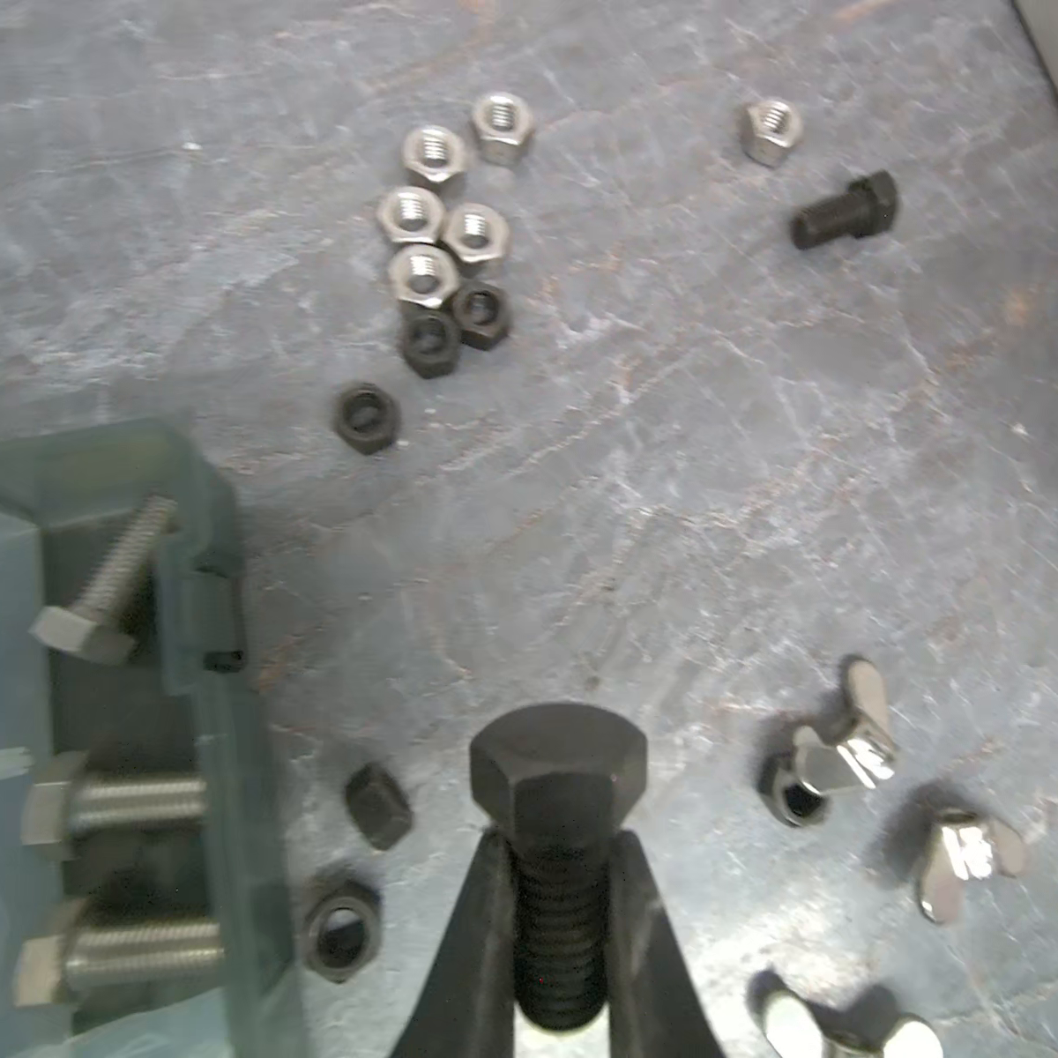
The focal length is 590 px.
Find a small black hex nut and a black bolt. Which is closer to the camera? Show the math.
Small black hex nut: pixel (480, 302), depth: about 23.1 cm
Black bolt: pixel (861, 211), depth: about 25.5 cm
Depths: 23.1 < 25.5
Closer: small black hex nut
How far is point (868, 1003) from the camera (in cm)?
19.7
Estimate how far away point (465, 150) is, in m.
0.256
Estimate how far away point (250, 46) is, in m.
0.254
